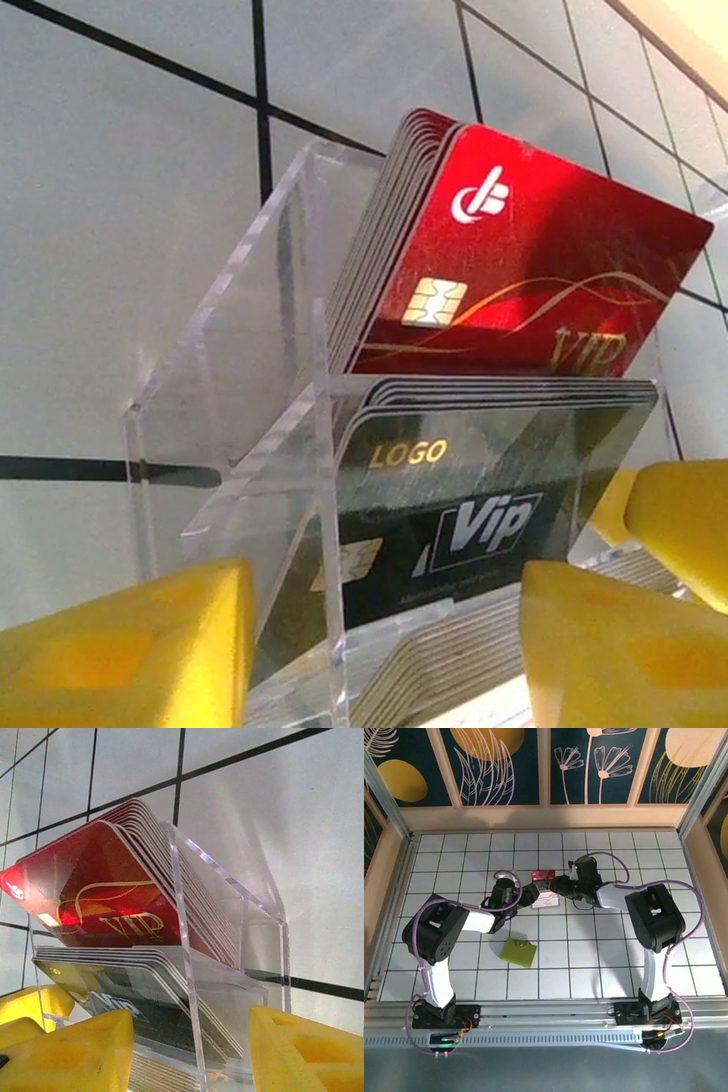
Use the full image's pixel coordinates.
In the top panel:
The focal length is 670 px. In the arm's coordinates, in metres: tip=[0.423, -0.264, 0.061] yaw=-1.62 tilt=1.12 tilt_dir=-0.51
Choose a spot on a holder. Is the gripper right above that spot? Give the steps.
Holder: pixel (219, 383)
Going straight down, the gripper lands at: (343, 598)
Gap right in the image ≈ -0.006 m
Gap up in the image ≈ 0.044 m
Image right, in the arm's axes = (cos(yaw), sin(yaw)) = (cos(-1.62), sin(-1.62)) = (-0.049, -0.999)
Image up, in the arm's axes = (-sin(yaw), cos(yaw)) = (0.999, -0.049)
Move = gap right × image right + gap up × image up = -0.006 × (-0.049, -0.999) + 0.044 × (0.999, -0.049) = (0.044, 0.004) m
Target = tip + move = (0.423, -0.264) + (0.044, 0.004) = (0.467, -0.260) m
Length of the move = √(0.044² + 0.004²) = 0.044 m
Lined up (within 0.02 m)? 0.044 ≥ 0.02, so no
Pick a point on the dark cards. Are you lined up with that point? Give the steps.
Dark cards: pixel (498, 506)
Going straight down, the gripper lands at: (343, 598)
Gap right in the image ≈ 0.032 m
Gap up in the image ≈ 0.018 m
Image right, in the arm's axes = (cos(yaw), sin(yaw)) = (cos(-1.62), sin(-1.62)) = (-0.049, -0.999)
Image up, in the arm's axes = (-sin(yaw), cos(yaw)) = (0.999, -0.049)
Move = gap right × image right + gap up × image up = 0.032 × (-0.049, -0.999) + 0.018 × (0.999, -0.049) = (0.016, -0.033) m
Target = tip + move = (0.423, -0.264) + (0.016, -0.033) = (0.439, -0.297) m
Length of the move = √(0.016² + (-0.033)²) = 0.037 m
Lined up (within 0.02 m)? 0.037 ≥ 0.02, so no
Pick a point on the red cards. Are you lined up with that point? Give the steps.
Red cards: pixel (532, 278)
Going straight down, the gripper lands at: (343, 598)
Gap right in the image ≈ 0.018 m
Gap up in the image ≈ 0.051 m
Image right, in the arm's axes = (cos(yaw), sin(yaw)) = (cos(-1.62), sin(-1.62)) = (-0.049, -0.999)
Image up, in the arm's axes = (-sin(yaw), cos(yaw)) = (0.999, -0.049)
Move = gap right × image right + gap up × image up = 0.018 × (-0.049, -0.999) + 0.051 × (0.999, -0.049) = (0.050, -0.020) m
Target = tip + move = (0.423, -0.264) + (0.050, -0.020) = (0.473, -0.284) m
Length of the move = √(0.050² + (-0.020)²) = 0.054 m
Lined up (within 0.02 m)? 0.054 ≥ 0.02, so no
